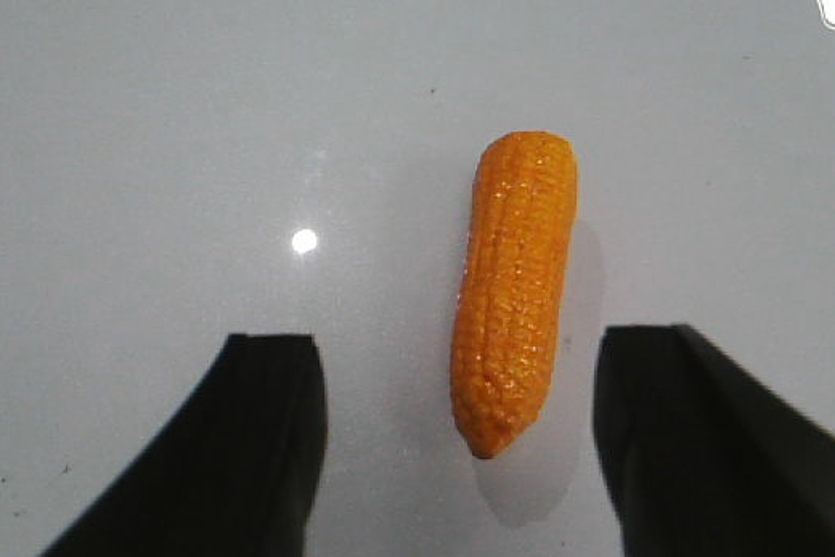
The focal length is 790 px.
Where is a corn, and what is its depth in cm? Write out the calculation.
Position in the image: (527, 180)
Edges: (489, 455), (533, 133)
Apparent size = √((533 - 489)² + (455 - 133)²) = 325 px
True size ≈ 12.8 cm
Distance = focal length × true size / apparent size = 790 × 12.8 / 325 = 31.1 cm
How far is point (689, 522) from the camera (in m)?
0.079
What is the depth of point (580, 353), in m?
0.320
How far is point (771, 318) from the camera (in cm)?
32.4
